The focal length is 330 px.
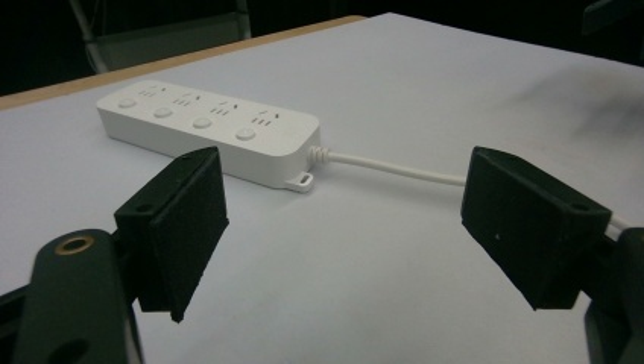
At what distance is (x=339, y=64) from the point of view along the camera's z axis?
47.7 cm

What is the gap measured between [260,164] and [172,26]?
1.734 meters

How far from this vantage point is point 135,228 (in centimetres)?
7.1

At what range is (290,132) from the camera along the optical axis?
0.866 ft

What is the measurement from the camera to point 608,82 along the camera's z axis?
434 millimetres

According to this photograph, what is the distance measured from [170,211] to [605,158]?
363 millimetres

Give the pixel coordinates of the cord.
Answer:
(395, 169)

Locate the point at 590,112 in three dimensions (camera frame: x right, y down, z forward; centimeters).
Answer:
(29.8, -7.7, 36.3)

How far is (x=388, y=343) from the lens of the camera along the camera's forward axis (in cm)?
16.4

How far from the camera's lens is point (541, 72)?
1.516 feet

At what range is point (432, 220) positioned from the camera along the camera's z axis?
232 mm

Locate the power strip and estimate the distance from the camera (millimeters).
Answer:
[207, 128], 268 millimeters

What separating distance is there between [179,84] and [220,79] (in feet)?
0.166

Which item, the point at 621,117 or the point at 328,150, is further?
the point at 621,117

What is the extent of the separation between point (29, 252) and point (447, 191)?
11.36 inches

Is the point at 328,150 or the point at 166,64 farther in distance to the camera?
the point at 166,64

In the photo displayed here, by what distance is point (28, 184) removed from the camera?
25.9 centimetres

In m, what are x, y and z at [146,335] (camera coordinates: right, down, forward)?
(-0.089, 0.078, 0.166)

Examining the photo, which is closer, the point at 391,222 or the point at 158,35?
the point at 391,222
